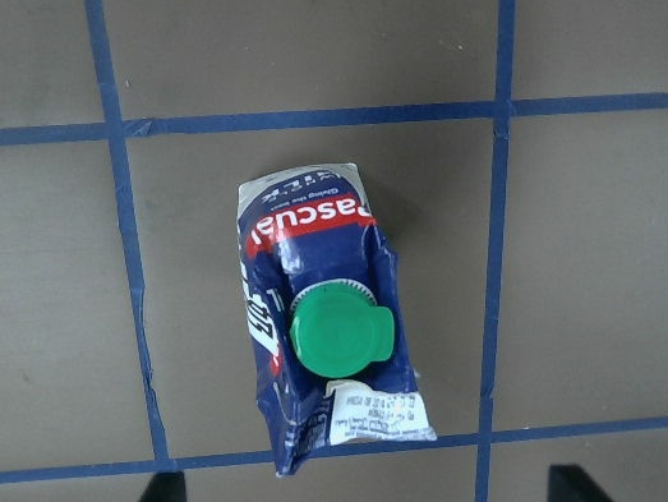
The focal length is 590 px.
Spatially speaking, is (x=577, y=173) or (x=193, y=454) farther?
(x=193, y=454)

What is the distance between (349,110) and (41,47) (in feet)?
0.597

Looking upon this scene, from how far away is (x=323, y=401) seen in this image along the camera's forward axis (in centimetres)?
21.3

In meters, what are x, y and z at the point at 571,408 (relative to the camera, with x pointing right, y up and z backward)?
(0.178, -0.118, -0.446)

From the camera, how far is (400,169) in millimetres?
380

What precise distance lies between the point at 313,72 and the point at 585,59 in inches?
6.59

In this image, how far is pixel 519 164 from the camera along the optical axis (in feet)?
1.270

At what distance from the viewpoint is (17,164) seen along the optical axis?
0.357 m

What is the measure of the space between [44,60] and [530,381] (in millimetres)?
385

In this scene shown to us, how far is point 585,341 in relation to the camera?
0.430 metres

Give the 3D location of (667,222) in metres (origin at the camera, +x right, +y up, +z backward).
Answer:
(0.226, 0.019, -0.409)

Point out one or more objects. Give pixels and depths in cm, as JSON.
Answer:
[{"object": "carton", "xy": [325, 345], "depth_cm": 20.1}]

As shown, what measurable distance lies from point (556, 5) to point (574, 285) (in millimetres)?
182

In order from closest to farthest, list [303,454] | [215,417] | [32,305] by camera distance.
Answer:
[303,454] → [32,305] → [215,417]

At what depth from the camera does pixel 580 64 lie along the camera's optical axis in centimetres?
37.2

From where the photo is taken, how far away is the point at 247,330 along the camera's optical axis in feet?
1.322

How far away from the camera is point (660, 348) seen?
0.438 metres

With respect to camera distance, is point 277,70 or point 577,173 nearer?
point 277,70
